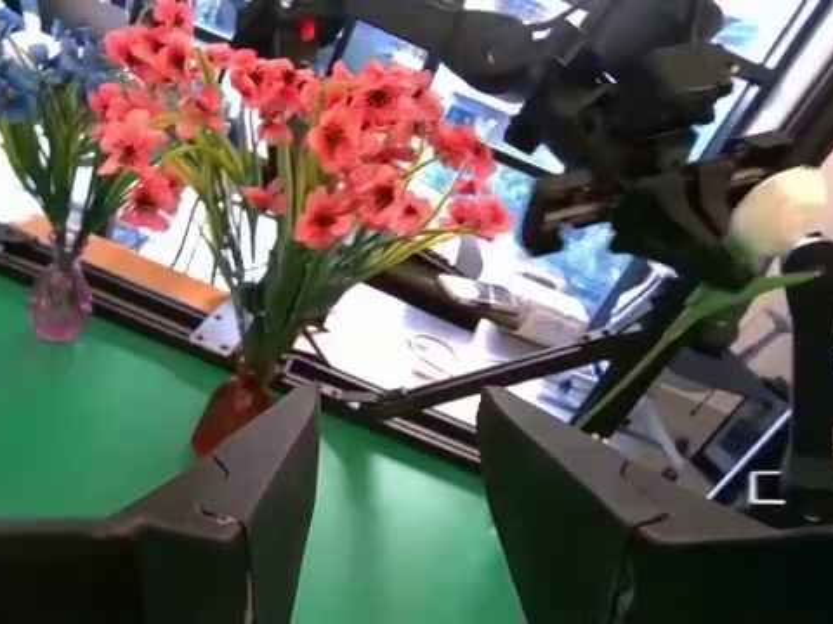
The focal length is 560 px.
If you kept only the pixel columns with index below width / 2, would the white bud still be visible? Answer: No
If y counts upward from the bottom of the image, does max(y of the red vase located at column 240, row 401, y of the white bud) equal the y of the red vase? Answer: No
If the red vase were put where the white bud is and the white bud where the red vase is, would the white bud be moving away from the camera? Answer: Yes
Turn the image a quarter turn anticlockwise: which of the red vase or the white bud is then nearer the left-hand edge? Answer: The white bud
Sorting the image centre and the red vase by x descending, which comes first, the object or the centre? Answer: The centre
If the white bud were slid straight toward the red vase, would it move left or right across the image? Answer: Left
